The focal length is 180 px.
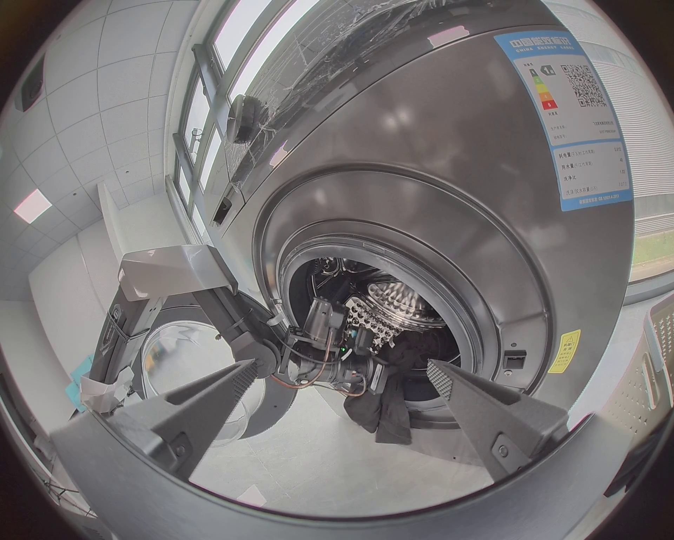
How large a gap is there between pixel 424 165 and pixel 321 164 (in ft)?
0.281

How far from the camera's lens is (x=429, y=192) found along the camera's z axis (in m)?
0.110

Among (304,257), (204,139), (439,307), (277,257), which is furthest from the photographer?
(204,139)

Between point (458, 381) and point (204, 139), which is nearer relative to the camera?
point (458, 381)

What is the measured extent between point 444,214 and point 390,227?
0.152 ft

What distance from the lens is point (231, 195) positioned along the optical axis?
25.1 cm

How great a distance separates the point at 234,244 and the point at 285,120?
0.278m

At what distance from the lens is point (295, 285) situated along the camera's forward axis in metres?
0.304

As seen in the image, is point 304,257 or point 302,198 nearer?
point 302,198

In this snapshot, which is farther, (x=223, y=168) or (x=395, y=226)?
(x=223, y=168)

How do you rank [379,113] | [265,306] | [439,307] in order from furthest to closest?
[265,306] → [439,307] → [379,113]

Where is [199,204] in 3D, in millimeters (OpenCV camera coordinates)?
(-1862, -882, 2028)

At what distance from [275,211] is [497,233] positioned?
0.228 meters

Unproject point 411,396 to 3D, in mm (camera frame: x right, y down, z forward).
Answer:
(129, 220, 265)

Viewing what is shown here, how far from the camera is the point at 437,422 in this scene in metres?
0.234

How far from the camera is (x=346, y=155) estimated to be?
127 millimetres

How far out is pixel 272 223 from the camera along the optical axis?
0.780 ft

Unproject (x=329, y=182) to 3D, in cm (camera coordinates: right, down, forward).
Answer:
(-0.7, -7.9, 15.4)

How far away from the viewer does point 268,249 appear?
277 mm

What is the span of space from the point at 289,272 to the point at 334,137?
19.1cm

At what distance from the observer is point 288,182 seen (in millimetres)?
177

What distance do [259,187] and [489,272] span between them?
0.252 m

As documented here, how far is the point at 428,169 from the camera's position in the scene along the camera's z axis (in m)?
0.101
